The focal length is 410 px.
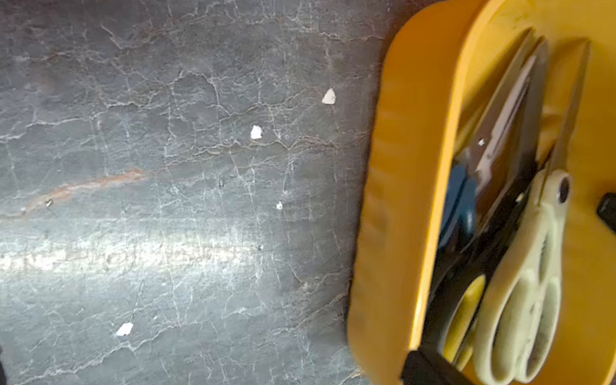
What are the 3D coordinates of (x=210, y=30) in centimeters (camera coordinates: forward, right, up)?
(18.6, -4.6, 7.2)

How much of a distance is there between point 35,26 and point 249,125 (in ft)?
0.359

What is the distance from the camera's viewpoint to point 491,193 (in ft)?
0.978

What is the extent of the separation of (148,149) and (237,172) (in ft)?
0.163

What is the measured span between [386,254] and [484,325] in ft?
0.275

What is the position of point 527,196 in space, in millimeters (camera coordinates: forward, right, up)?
(296, 127, 1)

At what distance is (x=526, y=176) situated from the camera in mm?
298

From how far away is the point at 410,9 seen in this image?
25.3 cm

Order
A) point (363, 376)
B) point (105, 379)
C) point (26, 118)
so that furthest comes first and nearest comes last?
1. point (363, 376)
2. point (105, 379)
3. point (26, 118)

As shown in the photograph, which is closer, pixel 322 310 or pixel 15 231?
pixel 15 231

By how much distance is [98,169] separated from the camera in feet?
0.568

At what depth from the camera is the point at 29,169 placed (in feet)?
0.510

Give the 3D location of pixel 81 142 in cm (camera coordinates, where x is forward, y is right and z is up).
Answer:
(16.5, -10.0, 2.0)

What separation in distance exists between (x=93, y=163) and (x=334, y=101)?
13.4 cm

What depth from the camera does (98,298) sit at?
191mm

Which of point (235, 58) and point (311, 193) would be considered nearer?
point (235, 58)

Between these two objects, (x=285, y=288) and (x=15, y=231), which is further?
(x=285, y=288)

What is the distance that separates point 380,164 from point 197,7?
130mm

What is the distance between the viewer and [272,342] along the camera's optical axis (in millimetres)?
264

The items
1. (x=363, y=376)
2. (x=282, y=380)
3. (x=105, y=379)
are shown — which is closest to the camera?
(x=105, y=379)

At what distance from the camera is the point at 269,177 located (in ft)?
0.750

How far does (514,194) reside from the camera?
295 mm

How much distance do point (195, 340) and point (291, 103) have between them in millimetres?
132
